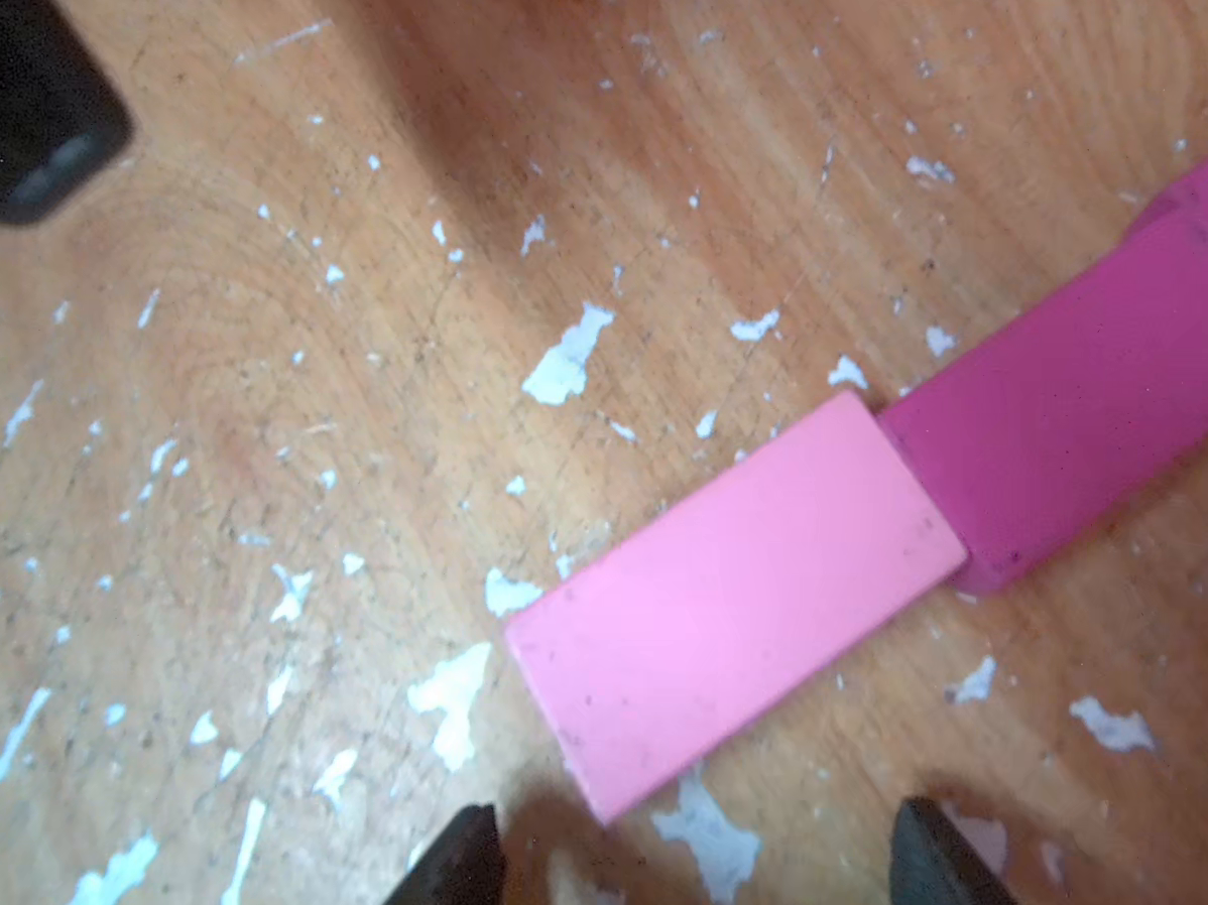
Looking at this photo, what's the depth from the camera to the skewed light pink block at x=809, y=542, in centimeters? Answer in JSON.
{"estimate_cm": 9.9}
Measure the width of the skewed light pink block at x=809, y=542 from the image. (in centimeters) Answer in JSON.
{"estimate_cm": 2.9}
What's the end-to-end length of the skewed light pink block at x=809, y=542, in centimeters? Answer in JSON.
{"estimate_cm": 6.1}
